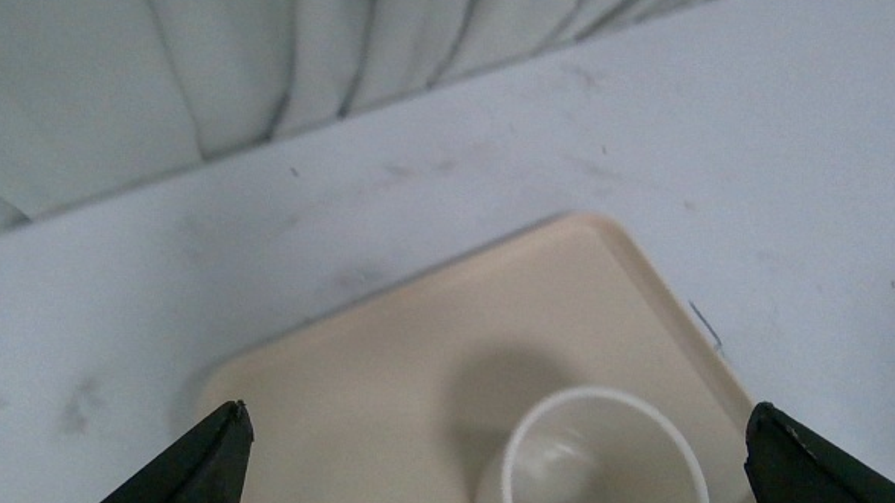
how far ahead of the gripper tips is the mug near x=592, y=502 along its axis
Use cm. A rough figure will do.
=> 15 centimeters
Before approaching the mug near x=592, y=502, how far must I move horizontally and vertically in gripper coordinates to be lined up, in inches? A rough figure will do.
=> right 3 inches, down 8 inches
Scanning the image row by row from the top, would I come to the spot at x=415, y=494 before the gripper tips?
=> no
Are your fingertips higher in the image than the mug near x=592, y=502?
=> yes
